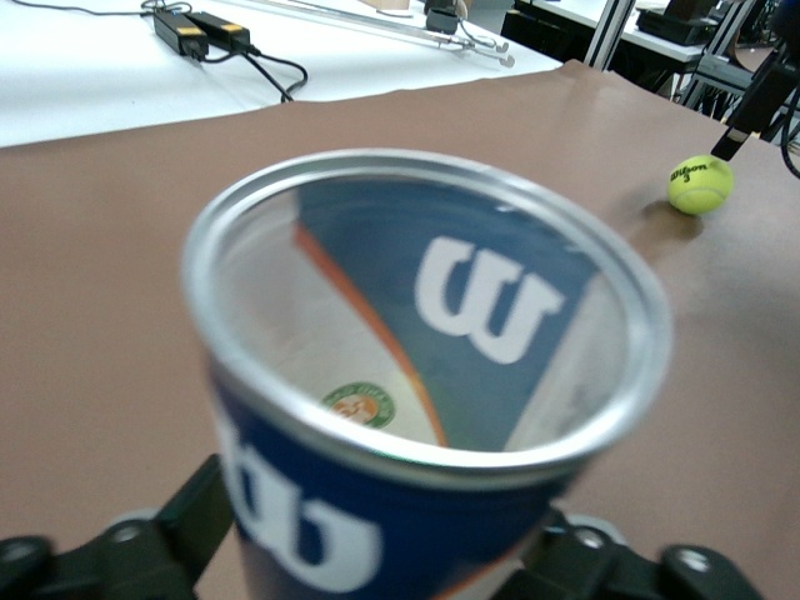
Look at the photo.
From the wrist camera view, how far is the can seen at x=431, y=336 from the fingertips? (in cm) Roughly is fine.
approximately 6 cm
